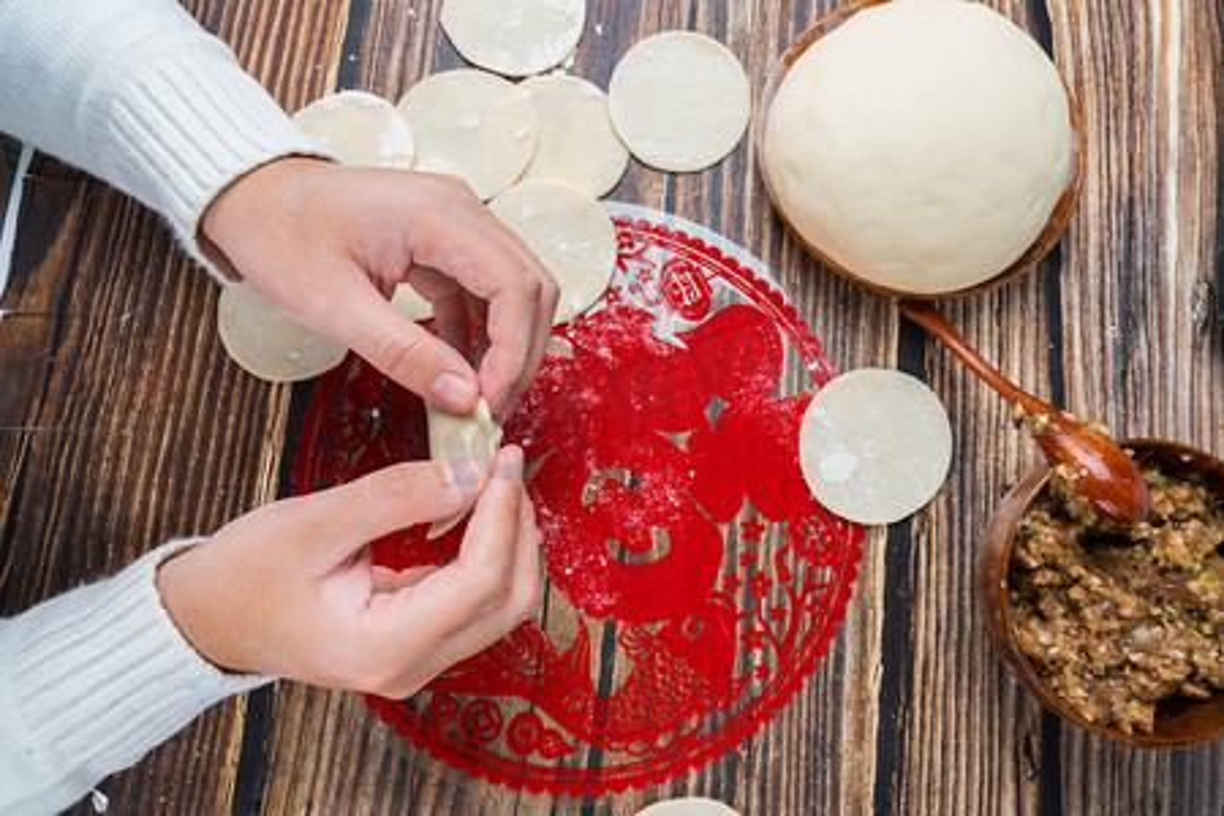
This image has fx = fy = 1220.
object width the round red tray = 0.30 meters.
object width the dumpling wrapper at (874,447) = 0.08 meters.
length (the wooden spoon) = 0.15 meters.
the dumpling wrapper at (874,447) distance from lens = 0.64 meters.
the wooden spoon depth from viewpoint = 0.60 meters.
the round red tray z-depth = 0.64 meters.
